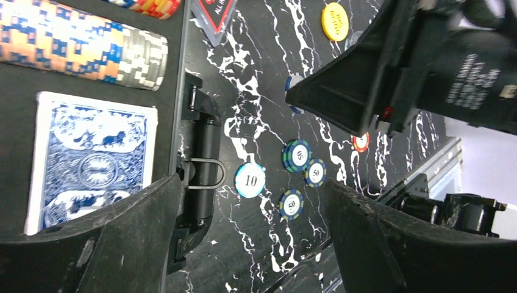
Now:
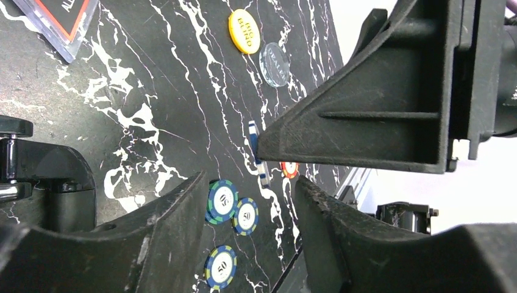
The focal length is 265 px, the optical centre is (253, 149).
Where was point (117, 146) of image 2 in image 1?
[234, 103]
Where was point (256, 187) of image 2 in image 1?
[327, 152]
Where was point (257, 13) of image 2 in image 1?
[349, 5]
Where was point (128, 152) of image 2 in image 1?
[240, 108]
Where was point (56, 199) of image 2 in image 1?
[203, 127]
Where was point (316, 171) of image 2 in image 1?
[386, 152]
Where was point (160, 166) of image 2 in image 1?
[258, 121]
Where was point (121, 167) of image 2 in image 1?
[235, 117]
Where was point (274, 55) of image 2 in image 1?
hidden
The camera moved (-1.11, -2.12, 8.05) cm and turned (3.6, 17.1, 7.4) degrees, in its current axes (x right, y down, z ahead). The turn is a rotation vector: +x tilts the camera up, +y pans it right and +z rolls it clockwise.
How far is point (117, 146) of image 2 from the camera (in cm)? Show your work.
In image 1: (234, 103)
Lens distortion: small
With the camera's turn undone = (234, 103) rotated by (-3.6, -17.1, -7.4) degrees = (146, 126)
Parallax in x = 146 - 117 = 29 px
Pixels from centre = 146 - 253 = -107 px
Depth = (focal length * move right - pixels from centre * move ahead) / parallax = (265 * (-1.11) - (-107) * 8.05) / 29 = (-294.15 - (-861.35)) / 29 = 567.2 / 29 = 19.6 cm
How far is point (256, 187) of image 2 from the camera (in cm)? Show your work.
In image 1: (327, 152)
Lens distortion: small
With the camera's turn undone = (327, 152) rotated by (-3.6, -17.1, -7.4) degrees = (247, 164)
Parallax in y = 164 - 187 = -23 px
Pixels from centre = 164 - 149 = 15 px
Depth = (focal length * move down - pixels from centre * move ahead) / parallax = (265 * (-2.12) - 15 * 8.05) / (-23) = (-561.8 - 120.75) / (-23) = -682.55 / (-23) = 29.7 cm
